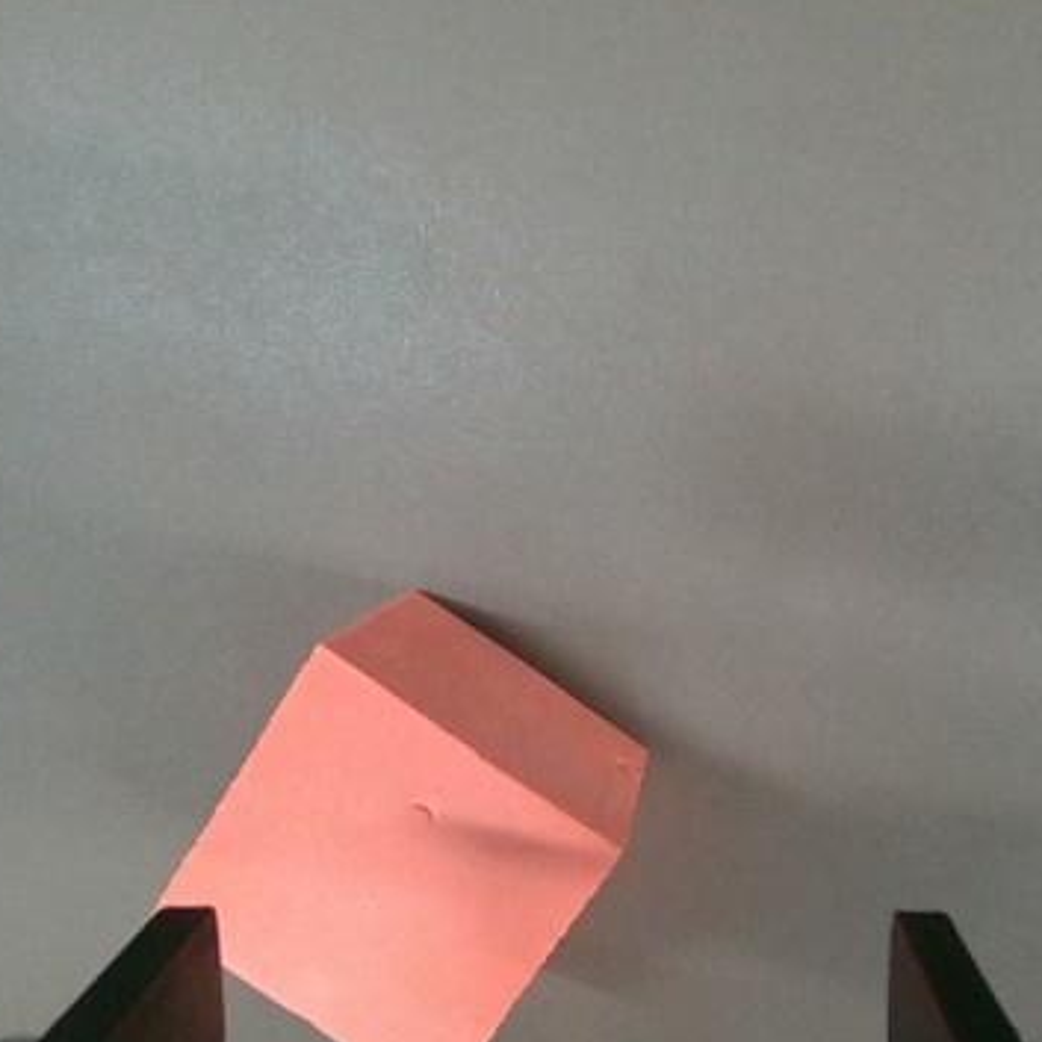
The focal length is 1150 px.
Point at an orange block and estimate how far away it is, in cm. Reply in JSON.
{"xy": [423, 819], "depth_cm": 19.3}
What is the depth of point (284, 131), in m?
0.238
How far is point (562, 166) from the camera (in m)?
0.234
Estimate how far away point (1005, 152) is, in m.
0.225
